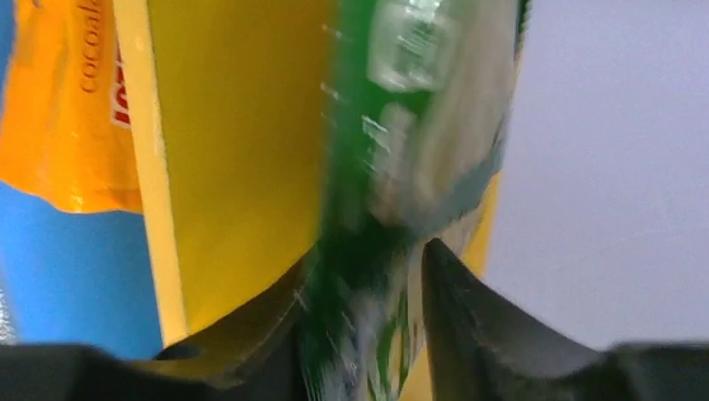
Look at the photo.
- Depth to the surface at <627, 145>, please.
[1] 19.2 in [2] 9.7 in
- 1
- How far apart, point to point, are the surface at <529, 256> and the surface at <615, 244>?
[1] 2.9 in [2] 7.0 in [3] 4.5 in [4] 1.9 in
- 1
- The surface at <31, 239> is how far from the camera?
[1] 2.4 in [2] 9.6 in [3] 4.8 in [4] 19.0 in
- 2
